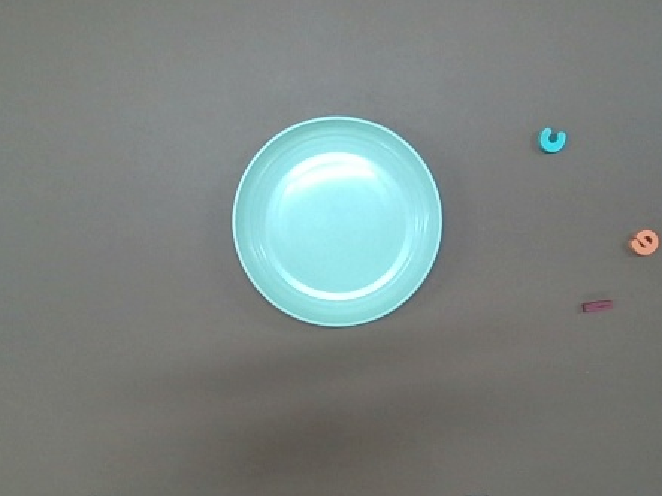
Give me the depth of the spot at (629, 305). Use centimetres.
58.5 centimetres
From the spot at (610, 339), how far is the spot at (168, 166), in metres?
0.477 metres
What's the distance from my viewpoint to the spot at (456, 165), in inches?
22.6 inches
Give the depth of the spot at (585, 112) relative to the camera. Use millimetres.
574 millimetres
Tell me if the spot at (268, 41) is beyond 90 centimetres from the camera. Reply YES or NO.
NO
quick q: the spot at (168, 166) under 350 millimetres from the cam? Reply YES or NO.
NO
